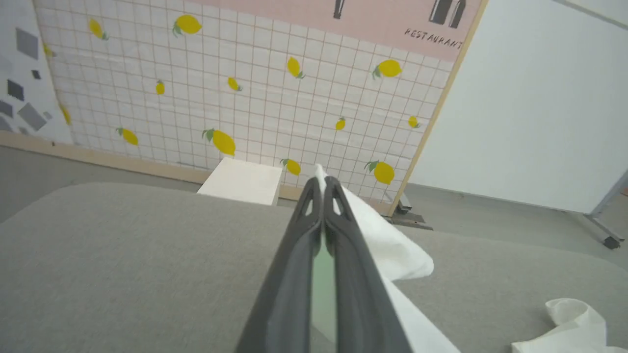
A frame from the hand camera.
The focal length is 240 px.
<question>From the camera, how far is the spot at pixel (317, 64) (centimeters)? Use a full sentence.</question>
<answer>The spot at pixel (317, 64) is at a depth of 71.0 cm.</answer>
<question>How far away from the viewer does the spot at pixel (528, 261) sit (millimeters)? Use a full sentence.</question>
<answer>Relative to the camera, the spot at pixel (528, 261) sits at a depth of 389 mm.</answer>
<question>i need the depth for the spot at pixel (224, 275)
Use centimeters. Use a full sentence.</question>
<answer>From the viewpoint of this photo, the spot at pixel (224, 275) is 26.1 cm away.</answer>
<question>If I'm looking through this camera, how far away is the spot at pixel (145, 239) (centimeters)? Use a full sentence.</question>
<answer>From the viewpoint of this photo, the spot at pixel (145, 239) is 28.3 cm away.</answer>
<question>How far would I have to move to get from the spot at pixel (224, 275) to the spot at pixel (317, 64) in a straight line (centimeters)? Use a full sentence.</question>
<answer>The Euclidean distance from the spot at pixel (224, 275) to the spot at pixel (317, 64) measures 62.9 cm.</answer>
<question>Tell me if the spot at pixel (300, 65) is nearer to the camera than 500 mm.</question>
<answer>No</answer>
